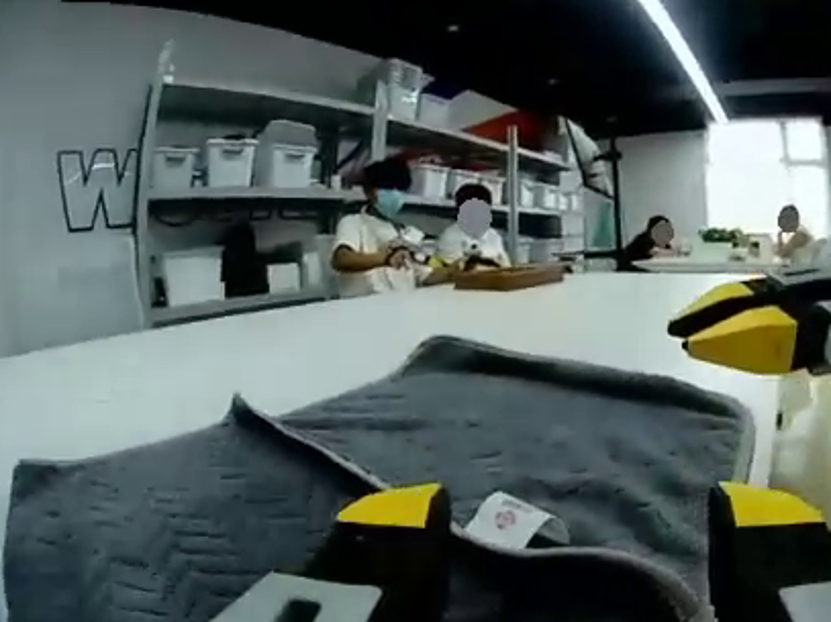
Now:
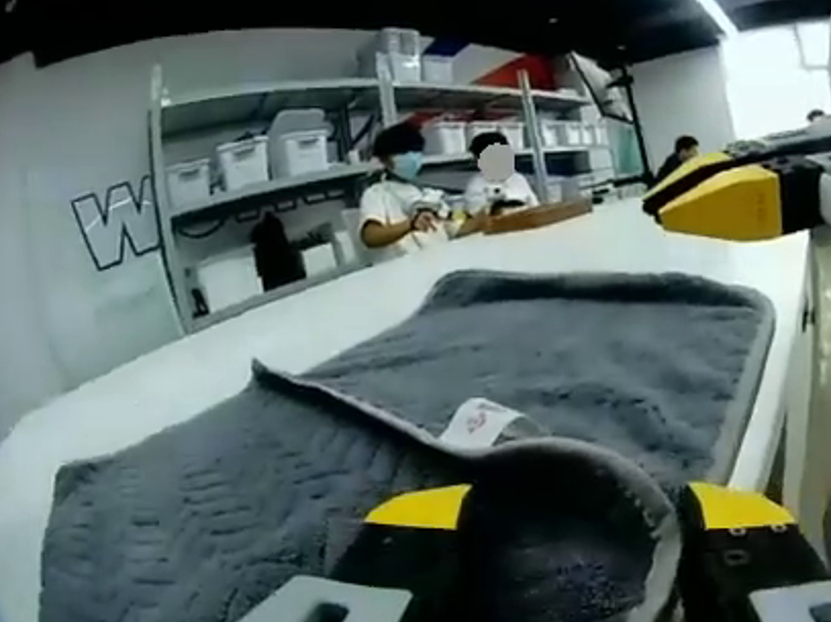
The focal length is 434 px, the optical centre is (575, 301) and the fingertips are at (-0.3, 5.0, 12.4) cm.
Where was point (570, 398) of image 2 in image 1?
[577, 494]
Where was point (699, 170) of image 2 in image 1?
[724, 302]
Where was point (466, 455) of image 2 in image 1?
[503, 552]
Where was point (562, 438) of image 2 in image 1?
[601, 548]
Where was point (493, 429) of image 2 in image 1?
[524, 529]
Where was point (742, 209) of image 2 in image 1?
[762, 348]
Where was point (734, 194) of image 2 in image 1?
[758, 335]
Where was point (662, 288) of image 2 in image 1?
[651, 390]
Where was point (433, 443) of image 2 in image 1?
[460, 532]
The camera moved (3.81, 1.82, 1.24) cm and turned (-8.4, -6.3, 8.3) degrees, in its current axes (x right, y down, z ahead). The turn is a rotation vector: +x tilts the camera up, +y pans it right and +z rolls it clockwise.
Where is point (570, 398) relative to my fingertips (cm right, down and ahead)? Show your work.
Same point in image 1: (577, 494)
Lens distortion: small
With the camera's turn undone = (577, 494) rotated by (8.4, 6.3, -8.3) degrees = (646, 418)
Parallax in x = 646 - 570 = 76 px
Pixels from centre = 646 - 575 = 71 px
Depth = (focal length · move right - pixels from centre · move ahead) / parallax = (434 · 3.81 - 71 · 1.24) / 76 = (1653.54 - 88.04) / 76 = 1565.5 / 76 = 20.6 cm
Right of the camera = (x - centre x) · depth / focal length = (570 - 575) · 20.6 / 434 = -0.2 cm
Down from the camera = (y - centre y) · depth / focal length = (398 - 301) · 20.6 / 434 = 4.6 cm
From the fingertips = (right, down, depth) - fingertips = (-0.2, 4.6, 20.6) - (-0.3, 5.0, 12.4) = (0.1, -0.4, 8.2) cm
Between the fingers? no
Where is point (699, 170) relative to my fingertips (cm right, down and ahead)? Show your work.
Same point in image 1: (724, 302)
Lens distortion: small
With the camera's turn undone = (724, 302) rotated by (8.4, 6.3, -8.3) degrees = (776, 210)
Parallax in x = 776 - 699 = 77 px
Pixels from centre = 776 - 575 = 201 px
Depth = (focal length · move right - pixels from centre · move ahead) / parallax = (434 · 3.81 - 201 · 1.24) / 77 = (1653.54 - 249.24) / 77 = 1404.3 / 77 = 18.2 cm
Right of the camera ≈ 5.5 cm
Down from the camera ≈ -5.9 cm
From the fingertips = (right, down, depth) - fingertips = (5.5, -5.9, 18.2) - (-0.3, 5.0, 12.4) = (5.8, -10.9, 5.8) cm
Between the fingers? no
